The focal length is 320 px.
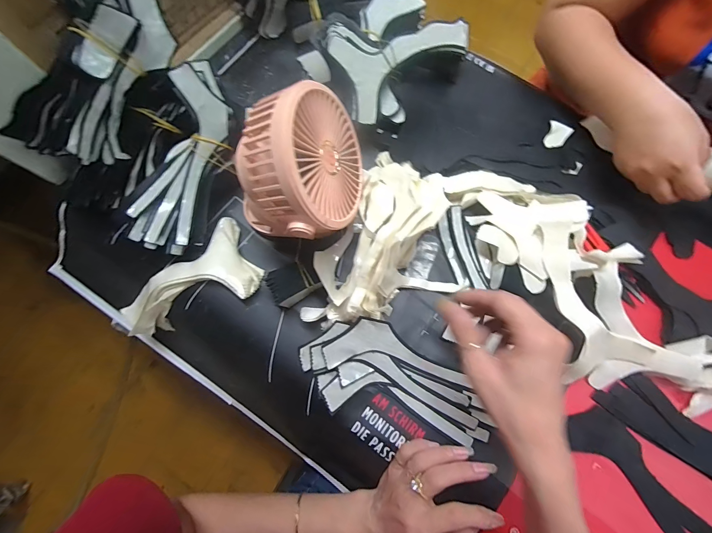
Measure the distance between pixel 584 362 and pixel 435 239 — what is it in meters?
0.202

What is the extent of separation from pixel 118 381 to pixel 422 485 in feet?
3.817

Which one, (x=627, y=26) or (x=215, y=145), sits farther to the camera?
(x=627, y=26)

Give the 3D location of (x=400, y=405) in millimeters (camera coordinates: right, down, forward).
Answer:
(49, 151, 350)

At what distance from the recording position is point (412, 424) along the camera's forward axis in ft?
1.127

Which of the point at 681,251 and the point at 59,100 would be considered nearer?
the point at 59,100

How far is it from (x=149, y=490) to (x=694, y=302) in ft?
1.868

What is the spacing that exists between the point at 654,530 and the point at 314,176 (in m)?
0.475

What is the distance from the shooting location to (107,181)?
37.3 centimetres

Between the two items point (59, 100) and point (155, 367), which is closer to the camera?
point (59, 100)

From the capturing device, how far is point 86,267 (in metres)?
0.477

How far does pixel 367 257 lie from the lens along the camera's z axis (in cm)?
33.1

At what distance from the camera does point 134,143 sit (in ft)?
1.238

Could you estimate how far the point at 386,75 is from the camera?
38.7cm

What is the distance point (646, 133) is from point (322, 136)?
1.092 ft

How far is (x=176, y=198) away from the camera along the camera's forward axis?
0.360m

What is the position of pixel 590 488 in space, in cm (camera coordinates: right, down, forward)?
(24.0, 22.7, 32.9)

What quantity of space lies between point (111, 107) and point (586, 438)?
60.6 centimetres

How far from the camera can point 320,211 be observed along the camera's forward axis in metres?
0.279

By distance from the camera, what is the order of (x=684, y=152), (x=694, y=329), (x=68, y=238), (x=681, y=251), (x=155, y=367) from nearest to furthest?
1. (x=684, y=152)
2. (x=694, y=329)
3. (x=681, y=251)
4. (x=68, y=238)
5. (x=155, y=367)

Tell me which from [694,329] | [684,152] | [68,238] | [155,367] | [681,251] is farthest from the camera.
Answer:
[155,367]

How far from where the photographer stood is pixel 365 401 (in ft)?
1.157

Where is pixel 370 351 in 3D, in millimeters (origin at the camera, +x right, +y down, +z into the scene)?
(16, 91, 348)
